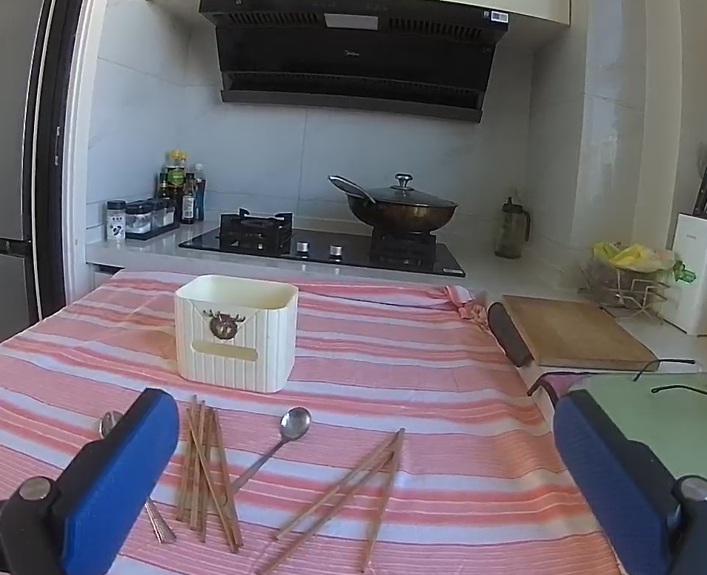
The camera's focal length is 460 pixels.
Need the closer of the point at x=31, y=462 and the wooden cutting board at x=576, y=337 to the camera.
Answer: the point at x=31, y=462
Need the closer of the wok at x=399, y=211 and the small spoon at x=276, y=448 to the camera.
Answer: the small spoon
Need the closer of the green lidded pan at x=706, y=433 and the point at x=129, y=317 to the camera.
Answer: the green lidded pan at x=706, y=433
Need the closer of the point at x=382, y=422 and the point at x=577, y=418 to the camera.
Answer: the point at x=577, y=418
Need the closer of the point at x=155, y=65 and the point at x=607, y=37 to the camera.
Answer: the point at x=607, y=37
